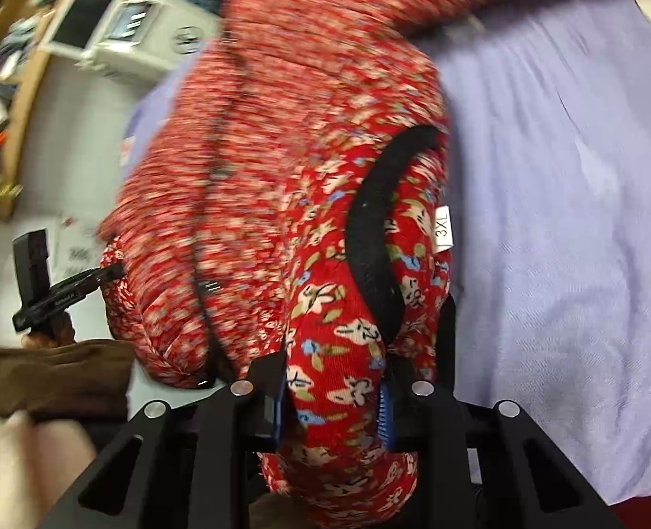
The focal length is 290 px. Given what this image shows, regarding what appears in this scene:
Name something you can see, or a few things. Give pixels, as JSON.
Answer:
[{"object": "wooden shelf", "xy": [23, 88]}, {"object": "garment", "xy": [260, 164]}, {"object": "white appliance", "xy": [108, 31]}, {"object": "white size tag", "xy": [443, 231]}]

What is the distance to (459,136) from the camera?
0.629 feet

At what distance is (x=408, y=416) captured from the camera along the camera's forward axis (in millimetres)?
70

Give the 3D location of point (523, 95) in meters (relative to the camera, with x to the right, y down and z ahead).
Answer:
(0.149, -0.127, 0.155)

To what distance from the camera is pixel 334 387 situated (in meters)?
0.08

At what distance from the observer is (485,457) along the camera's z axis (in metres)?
0.06

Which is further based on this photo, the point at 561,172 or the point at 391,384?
the point at 561,172

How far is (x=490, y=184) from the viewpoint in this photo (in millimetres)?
177

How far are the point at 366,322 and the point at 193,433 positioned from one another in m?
0.06

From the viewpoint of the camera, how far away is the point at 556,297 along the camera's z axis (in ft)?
0.47

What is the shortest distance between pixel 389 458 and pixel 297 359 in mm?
53

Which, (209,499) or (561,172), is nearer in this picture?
(209,499)

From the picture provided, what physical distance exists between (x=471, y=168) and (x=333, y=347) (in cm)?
17.4

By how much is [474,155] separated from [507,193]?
0.124 feet

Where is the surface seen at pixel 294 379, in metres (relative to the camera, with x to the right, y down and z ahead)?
(-0.009, 0.035, 0.083)

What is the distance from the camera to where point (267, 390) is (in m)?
0.08

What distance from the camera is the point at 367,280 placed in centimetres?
9.1
